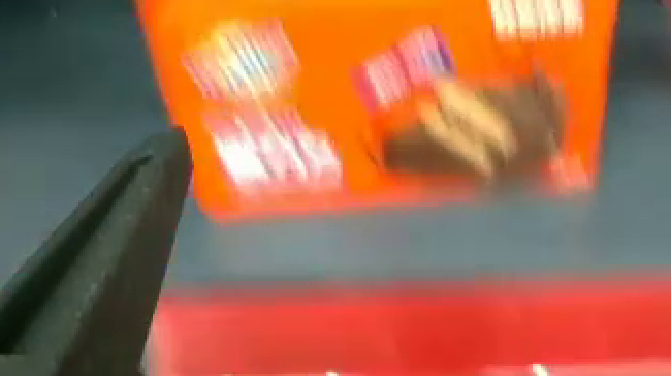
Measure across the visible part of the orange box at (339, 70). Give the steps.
True size ≈ 17.6 cm
Endpoints: (160, 84), (607, 50)
Size in pixels = √((607 - 160)² + (84 - 50)²) = 448 px
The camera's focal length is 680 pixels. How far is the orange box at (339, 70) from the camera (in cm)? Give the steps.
Distance = focal length × true size / size in pixels = 680 × 17.6 / 448 = 26.7 cm
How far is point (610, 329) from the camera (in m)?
0.265
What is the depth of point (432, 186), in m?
0.299
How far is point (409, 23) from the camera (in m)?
0.255
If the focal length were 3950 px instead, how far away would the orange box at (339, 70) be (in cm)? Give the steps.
Distance = focal length × true size / size in pixels = 3950 × 17.6 / 448 = 155.2 cm
